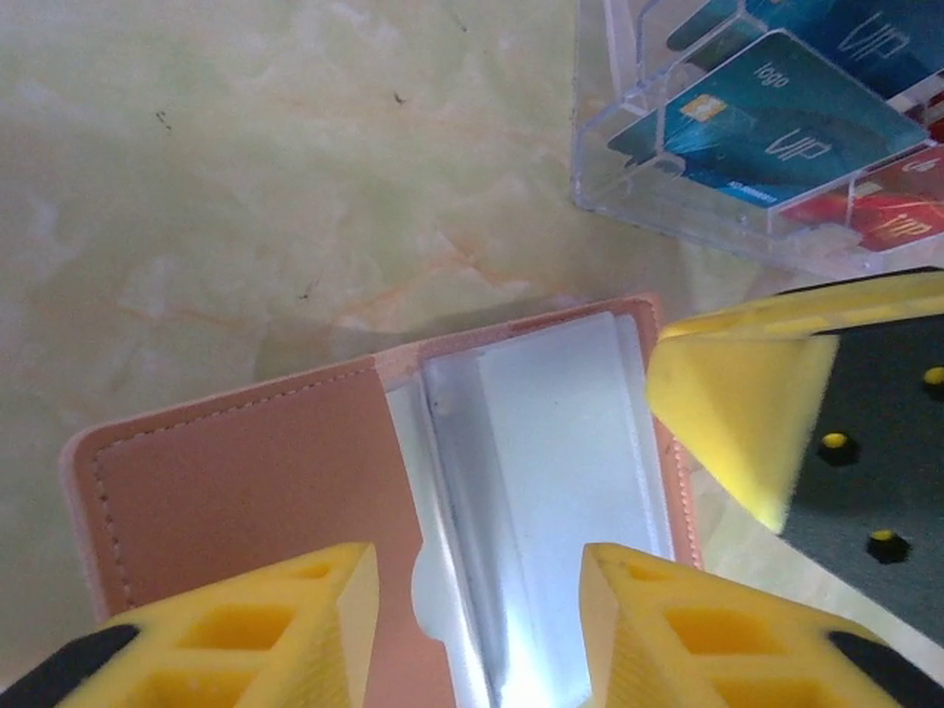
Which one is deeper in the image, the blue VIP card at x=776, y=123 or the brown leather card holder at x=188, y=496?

the blue VIP card

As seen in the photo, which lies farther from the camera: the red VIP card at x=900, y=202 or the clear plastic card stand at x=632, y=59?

the red VIP card

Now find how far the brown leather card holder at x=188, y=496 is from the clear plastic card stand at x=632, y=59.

17.6 centimeters

